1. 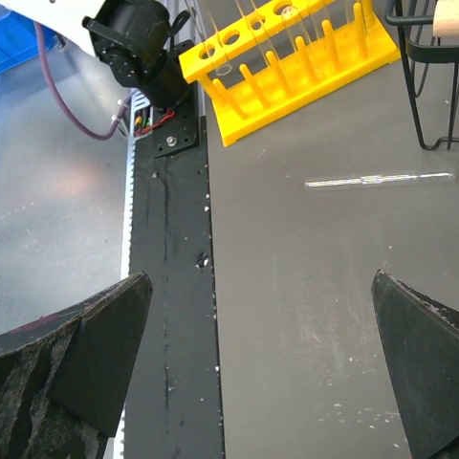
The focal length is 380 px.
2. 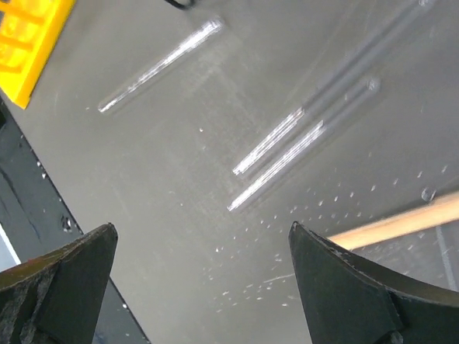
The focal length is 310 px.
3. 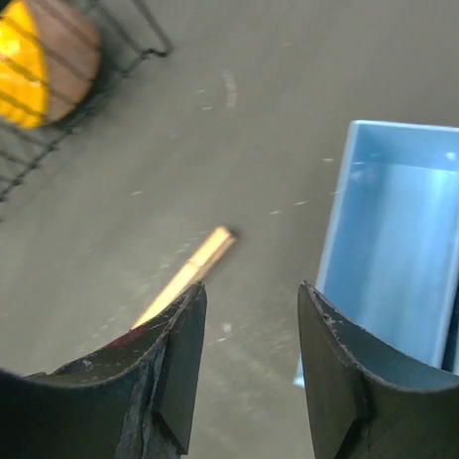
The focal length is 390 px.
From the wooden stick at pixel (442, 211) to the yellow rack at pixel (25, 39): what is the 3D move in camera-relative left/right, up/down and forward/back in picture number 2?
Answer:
14.2 inches left / 7.3 inches up / 5.8 inches forward
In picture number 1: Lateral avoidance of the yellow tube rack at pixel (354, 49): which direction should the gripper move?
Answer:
left
